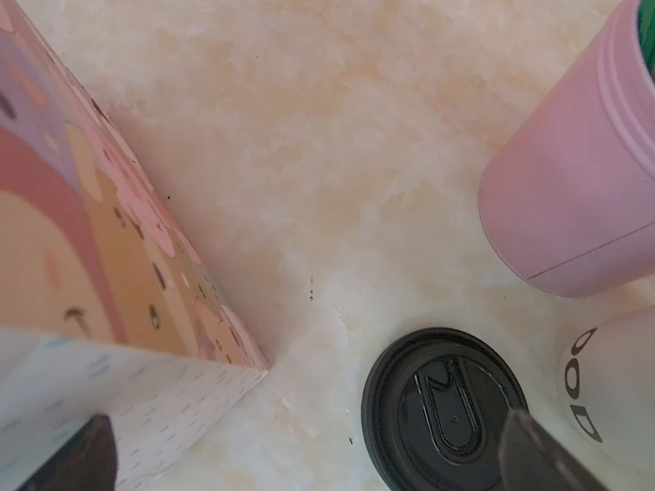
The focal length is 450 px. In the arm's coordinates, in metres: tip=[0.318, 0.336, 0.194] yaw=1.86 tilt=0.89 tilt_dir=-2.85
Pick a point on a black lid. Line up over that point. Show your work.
Black lid: pixel (440, 393)
Going straight down, the gripper lands at: (303, 410)
Gap right in the picture ≈ 0.073 m
Gap up in the picture ≈ 0.007 m
Picture right, in the arm's axes = (cos(yaw), sin(yaw)) = (cos(1.86), sin(1.86)) = (-0.285, 0.958)
Picture up, in the arm's axes = (-sin(yaw), cos(yaw)) = (-0.958, -0.285)
Move = gap right · picture right + gap up · picture up = 0.073 · (-0.285, 0.958) + 0.007 · (-0.958, -0.285) = (-0.028, 0.068) m
Target = tip + move = (0.318, 0.336) + (-0.028, 0.068) = (0.290, 0.404) m
Length of the move = √((-0.028)² + 0.068²) = 0.074 m
Lined up before moving (within 0.02 m)? 0.074 ≥ 0.02, so no
